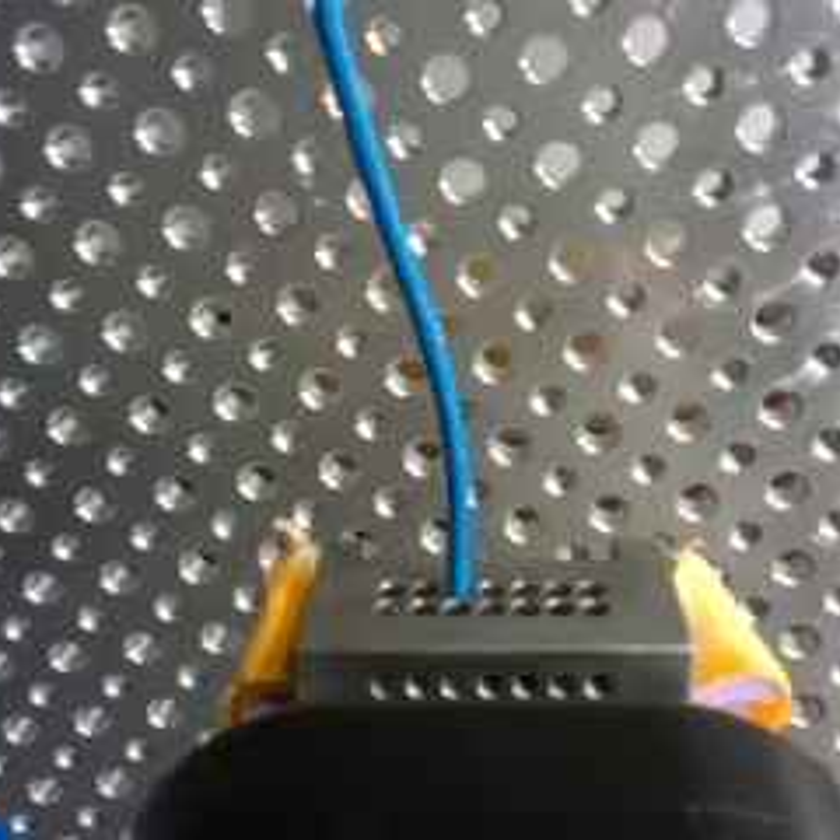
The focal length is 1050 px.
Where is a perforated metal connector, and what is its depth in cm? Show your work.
Position in the image: (565, 635)
Edges: (301, 628), (682, 620)
Apparent span = sqrt((682 - 301)^2 + (628 - 620)^2) = 381 px
Actual span: about 4.0 cm
Depth = focal length * actual span / apparent span = 1050 * 4.0 / 381 = 11.0 cm
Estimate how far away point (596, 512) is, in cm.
24.7
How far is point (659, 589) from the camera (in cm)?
11.5
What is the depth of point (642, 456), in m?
0.238
